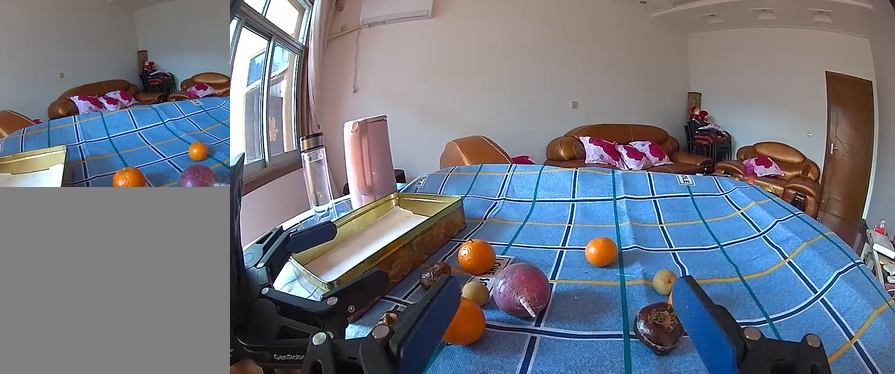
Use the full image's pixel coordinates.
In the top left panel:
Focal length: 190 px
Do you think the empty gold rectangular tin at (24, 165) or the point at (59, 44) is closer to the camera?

the empty gold rectangular tin at (24, 165)

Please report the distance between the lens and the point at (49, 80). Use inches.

about 112 in

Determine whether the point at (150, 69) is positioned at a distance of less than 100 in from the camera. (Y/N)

N

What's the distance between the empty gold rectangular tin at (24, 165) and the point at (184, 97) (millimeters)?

about 3340 mm

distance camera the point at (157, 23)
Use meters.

about 4.46 m

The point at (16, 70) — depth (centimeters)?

about 242 cm

